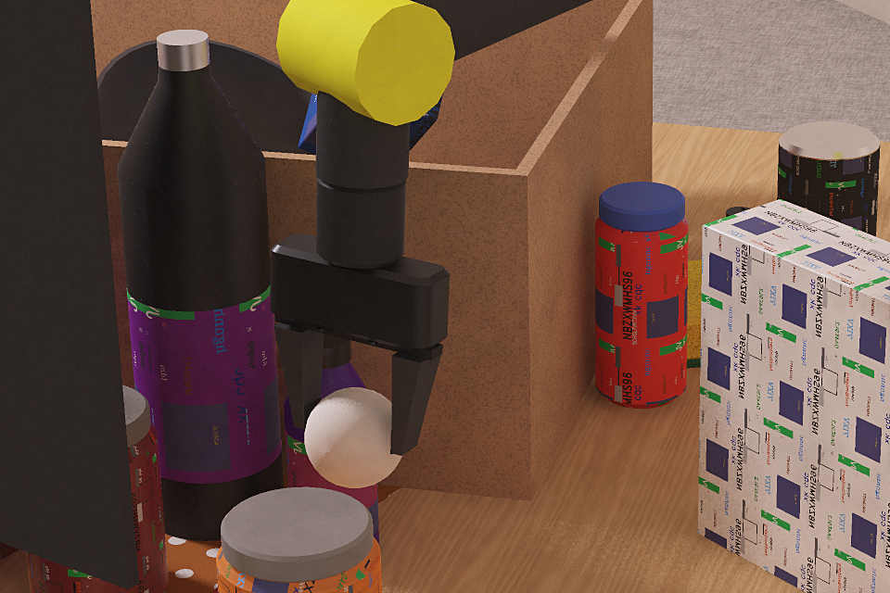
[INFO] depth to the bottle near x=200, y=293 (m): 1.54
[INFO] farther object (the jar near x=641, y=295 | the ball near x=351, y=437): jar
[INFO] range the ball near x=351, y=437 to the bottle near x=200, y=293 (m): 0.16
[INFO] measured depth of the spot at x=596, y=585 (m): 1.54
